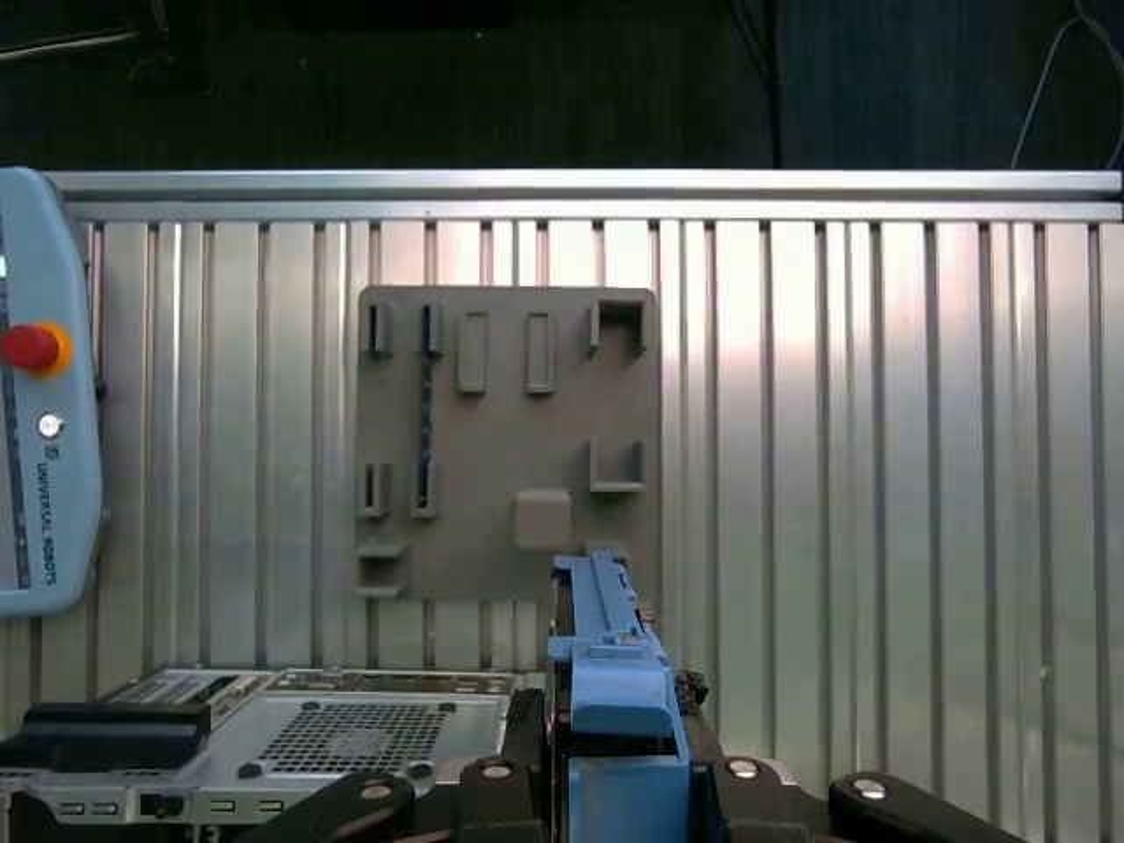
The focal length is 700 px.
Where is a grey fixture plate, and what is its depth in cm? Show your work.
Pixel: (511, 441)
Opposite edges: (508, 288), (508, 601)
Size in pixels = 601 − 288 = 313 px
True size ≈ 21.5 cm
Depth = focal length × true size / size in pixels = 700 × 21.5 / 313 = 48.1 cm
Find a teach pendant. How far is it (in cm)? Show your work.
Pixel: (36, 389)
Opposite edges: (50, 183), (50, 613)
Size in pixels = 613 − 183 = 430 px
True size ≈ 28.2 cm
Depth = focal length × true size / size in pixels = 700 × 28.2 / 430 = 45.9 cm
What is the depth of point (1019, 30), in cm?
132.7
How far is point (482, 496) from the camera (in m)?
0.478
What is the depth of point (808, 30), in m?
1.316
